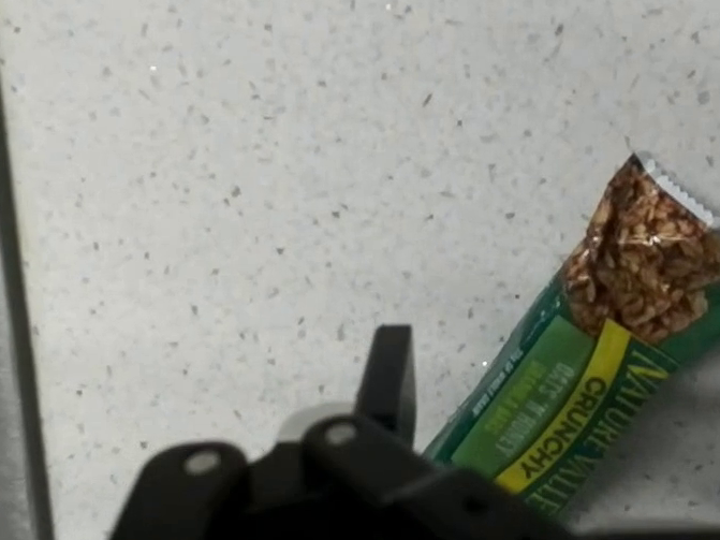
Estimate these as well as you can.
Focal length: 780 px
distance from camera to the packet near [599, 367]?
19.6cm
Checking: how far is pixel [253, 291] from pixel [299, 476]?
13.7cm
Can you tell how far pixel [60, 143] is from the camera?
25.3cm
Need depth of pixel [299, 476] from the camera.
11.5cm
